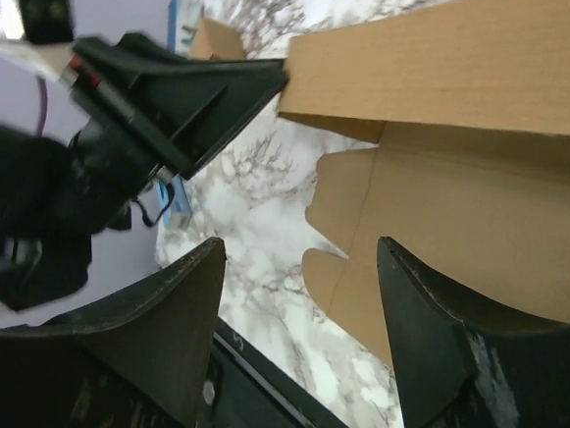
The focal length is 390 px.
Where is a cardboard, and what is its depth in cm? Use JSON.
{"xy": [216, 40], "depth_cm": 48.7}
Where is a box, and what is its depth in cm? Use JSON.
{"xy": [488, 98], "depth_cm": 12.6}
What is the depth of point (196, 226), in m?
0.586
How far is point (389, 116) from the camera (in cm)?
16.2
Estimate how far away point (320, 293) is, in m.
0.324
